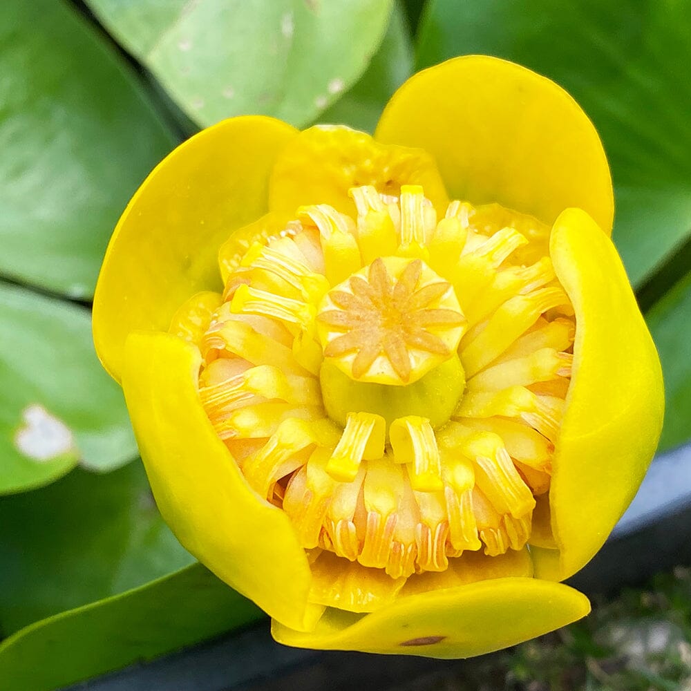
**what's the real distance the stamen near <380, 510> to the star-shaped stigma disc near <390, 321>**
Close to 13 mm.

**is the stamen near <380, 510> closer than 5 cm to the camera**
no

